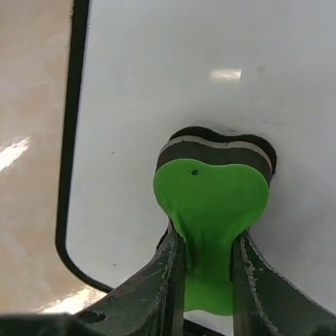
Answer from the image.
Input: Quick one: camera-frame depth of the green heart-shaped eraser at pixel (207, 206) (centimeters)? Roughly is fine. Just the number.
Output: 13
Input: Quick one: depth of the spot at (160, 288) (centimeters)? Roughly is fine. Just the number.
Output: 9
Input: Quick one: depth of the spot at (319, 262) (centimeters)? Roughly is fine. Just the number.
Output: 16
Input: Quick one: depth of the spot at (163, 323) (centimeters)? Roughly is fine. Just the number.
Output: 7
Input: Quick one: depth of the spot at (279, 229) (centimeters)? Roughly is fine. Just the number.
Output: 16
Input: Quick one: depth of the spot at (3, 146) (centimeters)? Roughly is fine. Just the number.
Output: 26
